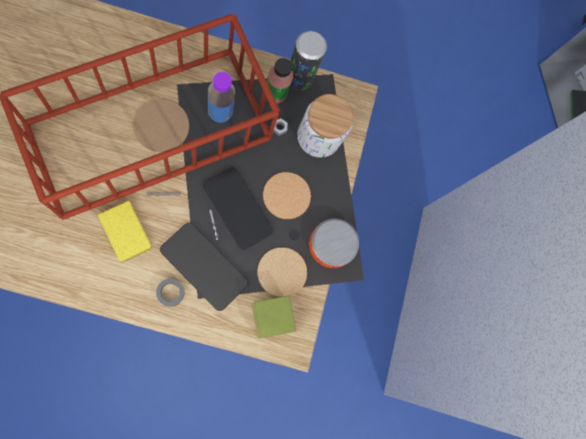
estimated 3D distance, the block @ [273, 316] to point [336, 90]: 45.6 centimetres
farthest of point [225, 32] and the coaster @ [282, 272]: point [225, 32]
estimated 3D distance, the phone @ [204, 266] to the coaster @ [282, 272]: 13.8 centimetres
the phone @ [204, 266] distance to camera: 101.7 centimetres
point [336, 90] camera range: 112.9 centimetres
point [288, 44] compared to point [146, 132], nearer: point [146, 132]
greater camera distance (the block @ [273, 316], point [181, 437]): point [181, 437]
